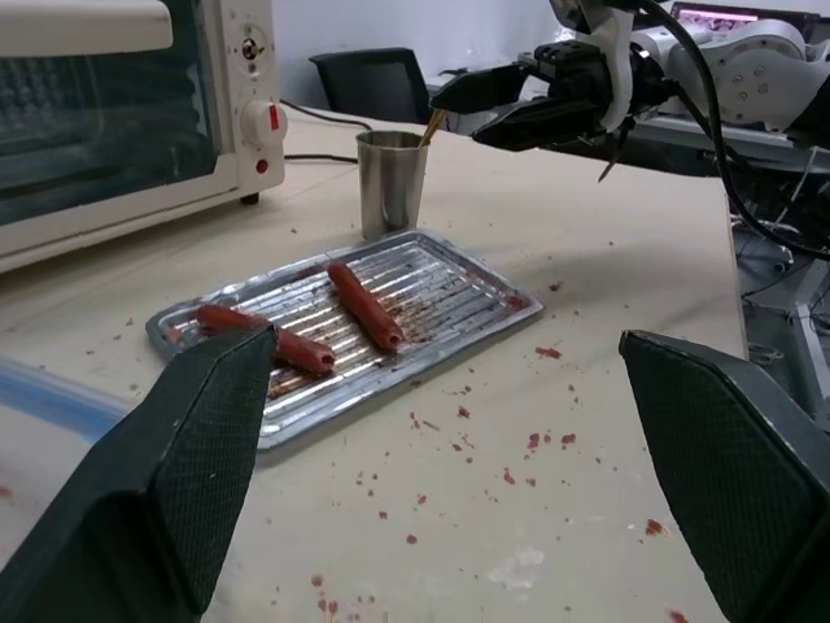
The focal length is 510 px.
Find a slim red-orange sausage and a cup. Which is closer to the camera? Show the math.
Slim red-orange sausage: at (381, 327), depth: about 30.3 cm
Cup: at (391, 156), depth: about 39.6 cm
Compare the depths: 30.3 < 39.6
Answer: slim red-orange sausage
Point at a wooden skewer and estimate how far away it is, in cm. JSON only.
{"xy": [438, 116], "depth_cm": 36.7}
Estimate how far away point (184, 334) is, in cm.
30.2
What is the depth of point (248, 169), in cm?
43.1
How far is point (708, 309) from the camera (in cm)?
37.5
